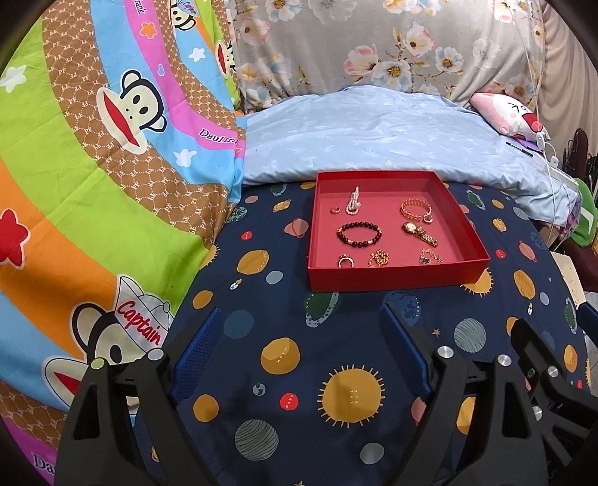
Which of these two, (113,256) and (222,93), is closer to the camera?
(113,256)

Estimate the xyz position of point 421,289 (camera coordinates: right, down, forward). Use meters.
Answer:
(0.158, 0.061, 0.265)

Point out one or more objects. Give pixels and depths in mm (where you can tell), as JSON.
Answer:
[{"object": "gold watch", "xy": [419, 232], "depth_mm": 328}, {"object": "small ring", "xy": [335, 211]}, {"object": "dark bead bracelet", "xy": [359, 232]}, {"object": "gold chain bracelet", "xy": [416, 209]}, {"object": "bright cartoon-monkey quilt", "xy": [93, 168]}, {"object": "shallow red tray", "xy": [396, 279], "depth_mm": 255}]

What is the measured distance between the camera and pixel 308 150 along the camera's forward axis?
1.764 feet

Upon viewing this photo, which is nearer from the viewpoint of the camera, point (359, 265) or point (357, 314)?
point (357, 314)

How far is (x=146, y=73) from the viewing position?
1.123 ft

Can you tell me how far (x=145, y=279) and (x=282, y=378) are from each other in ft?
0.697

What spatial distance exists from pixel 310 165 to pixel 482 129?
0.855m

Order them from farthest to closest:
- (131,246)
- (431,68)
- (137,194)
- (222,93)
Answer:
(431,68) → (222,93) → (137,194) → (131,246)

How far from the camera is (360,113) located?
77.4 cm

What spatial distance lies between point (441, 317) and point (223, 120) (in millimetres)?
723

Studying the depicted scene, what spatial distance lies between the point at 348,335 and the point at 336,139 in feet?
1.677

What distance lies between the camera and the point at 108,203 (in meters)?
0.255

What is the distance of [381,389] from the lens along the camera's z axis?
7.52 inches

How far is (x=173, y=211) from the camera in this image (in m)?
0.364

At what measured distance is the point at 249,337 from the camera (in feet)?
0.846

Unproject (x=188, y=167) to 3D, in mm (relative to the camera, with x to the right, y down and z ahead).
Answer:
(-249, -169, 454)

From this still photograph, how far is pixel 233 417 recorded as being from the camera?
18.5 centimetres
